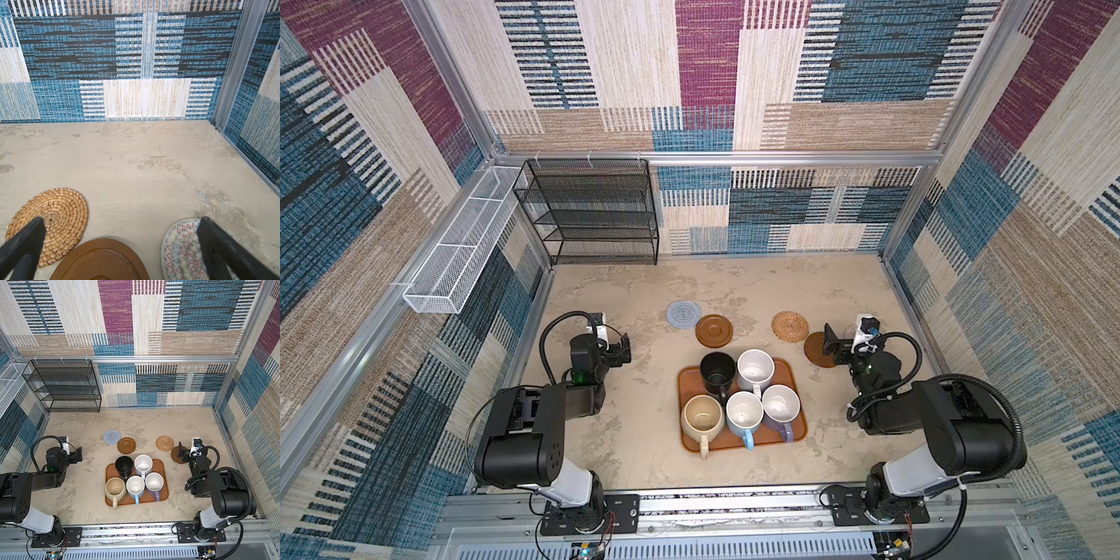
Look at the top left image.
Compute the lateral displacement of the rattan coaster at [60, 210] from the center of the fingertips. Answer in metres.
0.088 m left to line up with the rattan coaster at [60, 210].
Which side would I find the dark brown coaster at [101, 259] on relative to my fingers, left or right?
For the dark brown coaster at [101, 259], it's left.
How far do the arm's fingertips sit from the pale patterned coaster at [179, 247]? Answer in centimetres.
Looks like 14.5 cm.
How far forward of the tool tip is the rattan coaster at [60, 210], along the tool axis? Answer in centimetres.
10.2 cm more.
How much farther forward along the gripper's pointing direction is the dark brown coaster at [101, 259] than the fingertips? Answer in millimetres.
Approx. 42 mm.
